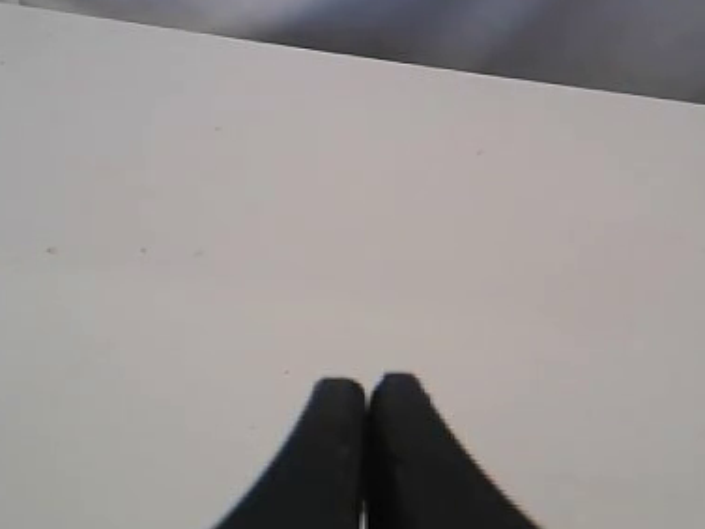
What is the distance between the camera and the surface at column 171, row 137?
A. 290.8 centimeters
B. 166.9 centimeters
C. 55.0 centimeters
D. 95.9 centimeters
C
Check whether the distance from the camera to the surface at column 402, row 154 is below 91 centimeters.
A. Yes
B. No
A
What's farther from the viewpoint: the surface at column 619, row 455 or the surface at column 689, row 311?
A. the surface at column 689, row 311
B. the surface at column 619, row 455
A
